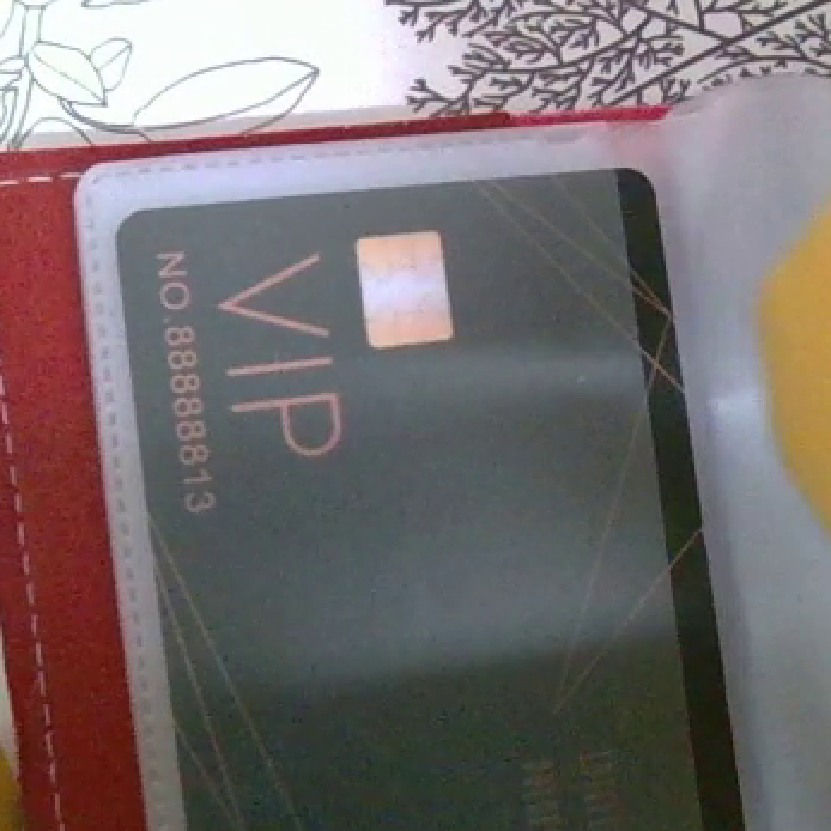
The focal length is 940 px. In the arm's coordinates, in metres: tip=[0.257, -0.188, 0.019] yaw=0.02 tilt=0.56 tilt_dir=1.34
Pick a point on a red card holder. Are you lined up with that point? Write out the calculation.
Red card holder: at (32, 554)
Spot straight below the gripper: (462, 754)
Offset right in the image ≈ -0.042 m
Offset up in the image ≈ 0.021 m
Image right, in the arm's axes = (cos(yaw), sin(yaw)) = (cos(0.02), sin(0.02)) = (1.000, 0.020)
Image up, in the arm's axes = (-sin(yaw), cos(yaw)) = (-0.020, 1.000)
Move = offset right · image right + offset up · image up = -0.042 · (1.000, 0.020) + 0.021 · (-0.020, 1.000) = (-0.042, 0.020) m
Target = tip + move = (0.257, -0.188) + (-0.042, 0.020) = (0.215, -0.168) m
Length of the move = √((-0.042)² + 0.020²) = 0.047 m
Lined up (within 0.02 m)? 0.047 ≥ 0.02, so no
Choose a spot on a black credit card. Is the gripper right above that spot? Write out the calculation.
Black credit card: at (413, 607)
Spot straight below the gripper: (462, 754)
Offset right in the image ≈ -0.006 m
Offset up in the image ≈ 0.015 m
Image right, in the arm's axes = (cos(yaw), sin(yaw)) = (cos(0.02), sin(0.02)) = (1.000, 0.020)
Image up, in the arm's axes = (-sin(yaw), cos(yaw)) = (-0.020, 1.000)
Move = offset right · image right + offset up · image up = -0.006 · (1.000, 0.020) + 0.015 · (-0.020, 1.000) = (-0.006, 0.015) m
Target = tip + move = (0.257, -0.188) + (-0.006, 0.015) = (0.251, -0.173) m
Length of the move = √((-0.006)² + 0.015²) = 0.016 m
Lined up (within 0.02 m)? 0.016 < 0.02, so yes
